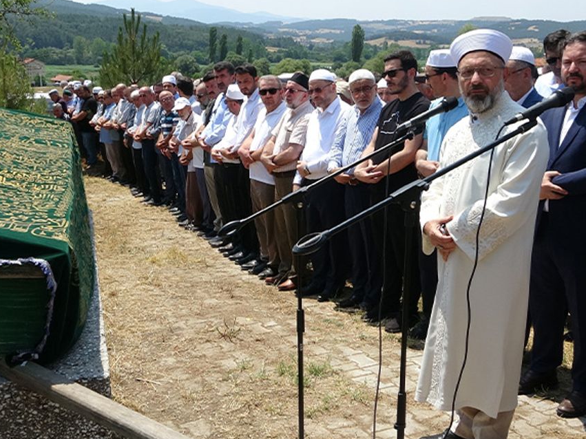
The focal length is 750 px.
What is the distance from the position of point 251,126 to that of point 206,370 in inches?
145

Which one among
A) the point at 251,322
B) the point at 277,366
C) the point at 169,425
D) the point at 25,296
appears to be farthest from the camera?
the point at 251,322

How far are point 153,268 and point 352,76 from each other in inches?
120

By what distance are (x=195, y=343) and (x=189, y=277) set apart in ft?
6.81

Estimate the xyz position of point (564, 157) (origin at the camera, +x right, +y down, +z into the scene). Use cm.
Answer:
(147, -34, 410)

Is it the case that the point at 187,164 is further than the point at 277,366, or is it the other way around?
the point at 187,164

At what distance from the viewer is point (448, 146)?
3.69 metres

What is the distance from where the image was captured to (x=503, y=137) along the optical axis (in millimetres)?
2716

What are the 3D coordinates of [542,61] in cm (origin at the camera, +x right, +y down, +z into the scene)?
(309, -196, 939)

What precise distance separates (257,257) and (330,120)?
212 centimetres

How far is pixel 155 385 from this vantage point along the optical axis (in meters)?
4.66

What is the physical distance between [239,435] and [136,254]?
4.89 meters

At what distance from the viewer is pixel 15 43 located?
1504cm

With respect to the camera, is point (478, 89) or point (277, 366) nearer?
point (478, 89)

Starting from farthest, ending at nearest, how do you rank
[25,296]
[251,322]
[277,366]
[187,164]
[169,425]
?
1. [187,164]
2. [251,322]
3. [277,366]
4. [169,425]
5. [25,296]

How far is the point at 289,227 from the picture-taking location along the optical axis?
22.9 feet

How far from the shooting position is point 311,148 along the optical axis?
648 centimetres

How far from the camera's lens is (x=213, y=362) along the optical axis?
502cm

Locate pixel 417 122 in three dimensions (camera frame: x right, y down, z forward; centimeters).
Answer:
(55, -43, 332)

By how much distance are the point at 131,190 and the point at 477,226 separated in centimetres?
1069

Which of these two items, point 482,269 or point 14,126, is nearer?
point 482,269

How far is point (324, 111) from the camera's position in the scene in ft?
21.5

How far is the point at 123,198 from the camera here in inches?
495
